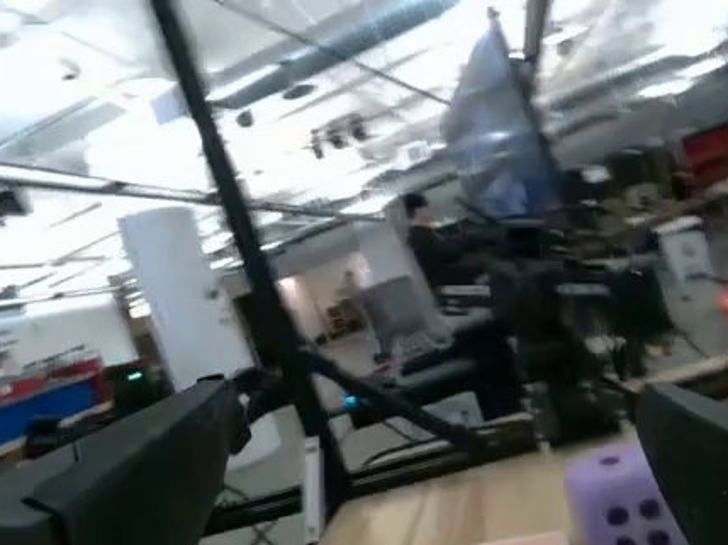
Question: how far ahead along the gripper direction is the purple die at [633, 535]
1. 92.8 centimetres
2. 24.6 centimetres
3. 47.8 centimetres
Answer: 2

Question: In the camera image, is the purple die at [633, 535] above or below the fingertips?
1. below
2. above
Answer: 1

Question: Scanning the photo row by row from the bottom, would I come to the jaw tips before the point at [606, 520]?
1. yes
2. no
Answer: 2

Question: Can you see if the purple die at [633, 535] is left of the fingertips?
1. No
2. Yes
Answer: 1

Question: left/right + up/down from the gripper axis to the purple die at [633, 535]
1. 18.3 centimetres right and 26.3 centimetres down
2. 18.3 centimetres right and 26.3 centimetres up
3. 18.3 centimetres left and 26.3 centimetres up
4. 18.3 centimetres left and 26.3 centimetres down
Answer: 1

